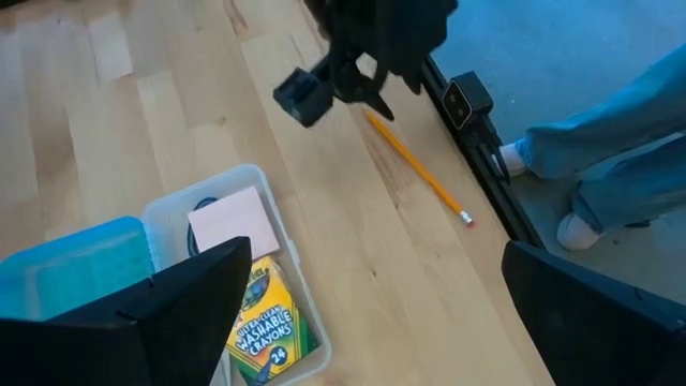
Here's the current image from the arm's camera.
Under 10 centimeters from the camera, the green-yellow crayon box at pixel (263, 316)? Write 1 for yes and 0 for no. 0
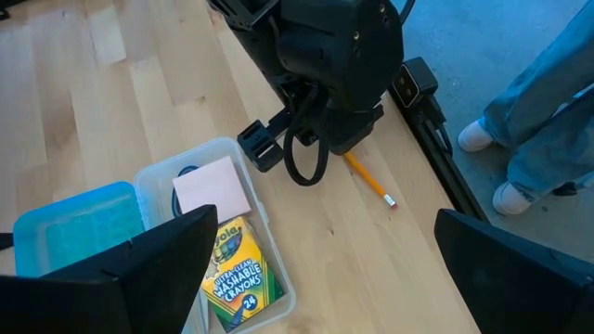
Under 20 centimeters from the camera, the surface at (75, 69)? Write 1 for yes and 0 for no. 0
